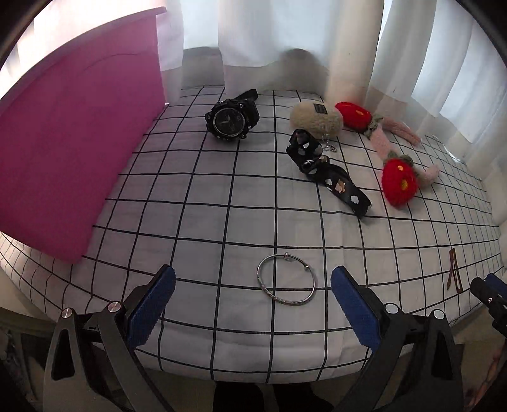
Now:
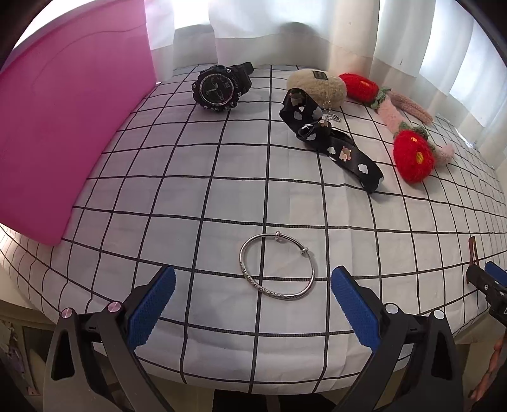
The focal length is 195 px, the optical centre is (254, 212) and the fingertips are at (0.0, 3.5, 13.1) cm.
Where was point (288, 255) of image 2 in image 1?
[294, 271]
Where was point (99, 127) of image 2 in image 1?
[116, 150]
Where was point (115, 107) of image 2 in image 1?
[128, 130]
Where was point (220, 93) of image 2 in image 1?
[232, 125]
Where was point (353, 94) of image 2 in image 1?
[349, 123]
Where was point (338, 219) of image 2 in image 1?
[333, 241]
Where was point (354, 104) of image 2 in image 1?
[349, 132]
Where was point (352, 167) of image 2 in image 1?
[346, 198]
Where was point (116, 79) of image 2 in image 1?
[130, 103]
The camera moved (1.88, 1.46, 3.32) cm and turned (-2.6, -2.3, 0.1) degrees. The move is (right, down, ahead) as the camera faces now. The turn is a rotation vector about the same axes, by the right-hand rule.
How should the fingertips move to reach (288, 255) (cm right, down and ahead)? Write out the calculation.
Same point in image 1: (294, 271)
Lens distortion: too large to triangulate
Depth: about 13.2 cm
Right of the camera = (x - centre x) * depth / focal length = (288 - 254) * 13.2 / 195 = 2.3 cm
Down from the camera = (y - centre y) * depth / focal length = (255 - 212) * 13.2 / 195 = 2.9 cm
From the fingertips = (right, down, depth) - fingertips = (2.3, 2.9, 13.2) - (0.0, 3.5, 13.1) = (2.3, -0.6, 0.1) cm
Between the fingers? maybe
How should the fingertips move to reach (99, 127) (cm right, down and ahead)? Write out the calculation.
Same point in image 1: (116, 150)
Lens distortion: too large to triangulate
Depth: about 15.9 cm
Right of the camera: about -18.3 cm
Down from the camera: about -10.1 cm
From the fingertips = (right, down, depth) - fingertips = (-18.3, -10.1, 15.9) - (0.0, 3.5, 13.1) = (-18.3, -13.6, 2.8) cm
Between the fingers? no
